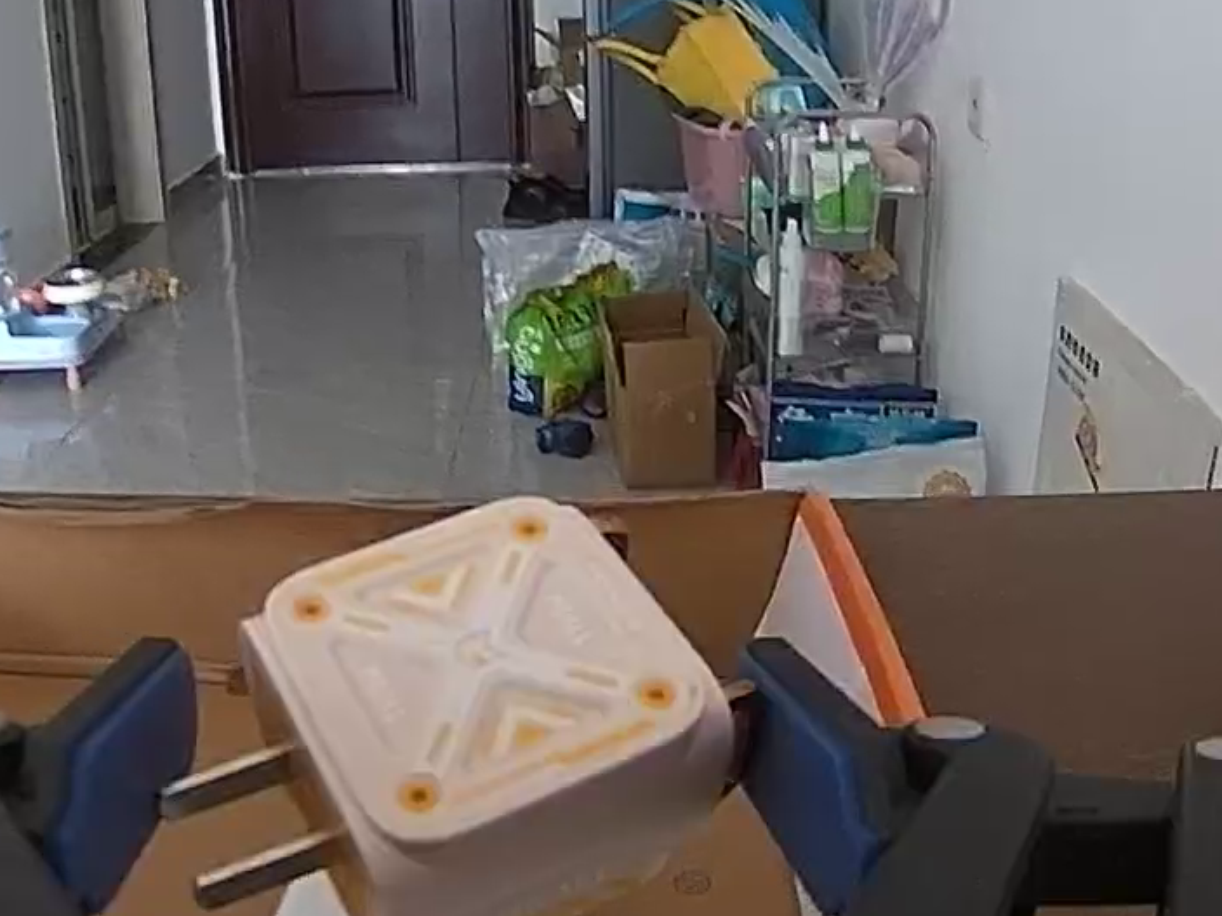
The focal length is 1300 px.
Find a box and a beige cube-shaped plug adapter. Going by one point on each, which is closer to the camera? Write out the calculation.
Box: at (657, 339), depth ≈ 238.3 cm
Beige cube-shaped plug adapter: at (494, 710), depth ≈ 11.8 cm
Comparison: 11.8 < 238.3
Closer: beige cube-shaped plug adapter
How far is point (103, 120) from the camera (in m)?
3.818
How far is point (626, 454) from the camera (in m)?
2.252
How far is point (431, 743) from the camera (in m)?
0.115
